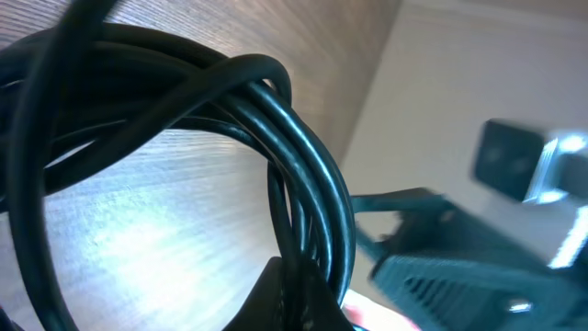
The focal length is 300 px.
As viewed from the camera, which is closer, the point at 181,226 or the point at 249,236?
the point at 181,226

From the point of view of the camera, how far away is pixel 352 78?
573 millimetres

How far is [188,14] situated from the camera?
184mm

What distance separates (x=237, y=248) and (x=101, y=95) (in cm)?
34.2

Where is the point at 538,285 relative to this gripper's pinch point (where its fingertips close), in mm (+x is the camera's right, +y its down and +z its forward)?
(103, 16, 28)

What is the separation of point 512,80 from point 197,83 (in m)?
0.77

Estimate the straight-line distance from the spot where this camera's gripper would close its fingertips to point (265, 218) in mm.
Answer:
349

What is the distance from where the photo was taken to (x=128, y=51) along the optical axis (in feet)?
0.24

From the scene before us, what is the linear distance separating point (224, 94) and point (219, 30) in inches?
6.19

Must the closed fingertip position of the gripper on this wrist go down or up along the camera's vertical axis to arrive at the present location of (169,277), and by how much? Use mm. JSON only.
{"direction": "down", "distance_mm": 69}

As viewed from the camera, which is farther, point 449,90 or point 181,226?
point 449,90

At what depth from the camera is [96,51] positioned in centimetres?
7.2

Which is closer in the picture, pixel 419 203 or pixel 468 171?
pixel 419 203

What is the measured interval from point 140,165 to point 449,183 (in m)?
0.69

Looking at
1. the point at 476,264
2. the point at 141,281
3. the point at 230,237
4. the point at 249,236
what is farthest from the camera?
the point at 249,236

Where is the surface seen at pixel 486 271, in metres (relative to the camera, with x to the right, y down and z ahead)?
(0.080, 0.044, 0.123)

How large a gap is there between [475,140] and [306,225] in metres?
0.71

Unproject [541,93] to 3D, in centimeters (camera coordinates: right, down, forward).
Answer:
(52.3, -15.5, 62.3)

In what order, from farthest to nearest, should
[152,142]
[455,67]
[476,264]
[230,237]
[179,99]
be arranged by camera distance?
[455,67] → [230,237] → [152,142] → [476,264] → [179,99]

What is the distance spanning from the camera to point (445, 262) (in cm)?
12.2

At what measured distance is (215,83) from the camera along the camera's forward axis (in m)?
0.08

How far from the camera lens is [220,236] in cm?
33.7

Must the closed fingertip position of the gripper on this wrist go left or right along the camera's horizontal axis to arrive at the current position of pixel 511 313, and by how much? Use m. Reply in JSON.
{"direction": "right", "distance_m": 0.096}

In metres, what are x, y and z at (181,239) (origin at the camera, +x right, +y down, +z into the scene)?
(-0.103, 0.066, 0.270)

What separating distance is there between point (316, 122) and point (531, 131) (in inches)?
13.57

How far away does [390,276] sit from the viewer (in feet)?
0.41

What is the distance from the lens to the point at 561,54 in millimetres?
606
